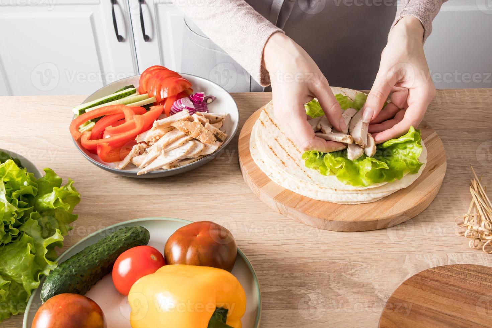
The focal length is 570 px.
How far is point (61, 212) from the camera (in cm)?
68.8
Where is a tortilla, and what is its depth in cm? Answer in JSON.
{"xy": [305, 177], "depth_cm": 73.7}
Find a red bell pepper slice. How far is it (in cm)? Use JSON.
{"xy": [98, 114], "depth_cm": 82.1}
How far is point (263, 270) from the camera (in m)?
0.669
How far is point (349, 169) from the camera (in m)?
0.731
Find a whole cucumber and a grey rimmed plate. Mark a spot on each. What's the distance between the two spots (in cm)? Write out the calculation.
Whole cucumber: pixel (92, 263), depth ≈ 62.1 cm
Grey rimmed plate: pixel (214, 106), depth ≈ 88.0 cm
Offset across the image ≈ 23.0 cm
Depth offset = 88.0 - 62.1 = 25.9 cm
Straight-line distance = sqrt(offset across the image^2 + depth offset^2) = sqrt(23.0^2 + 25.9^2) = 34.6 cm
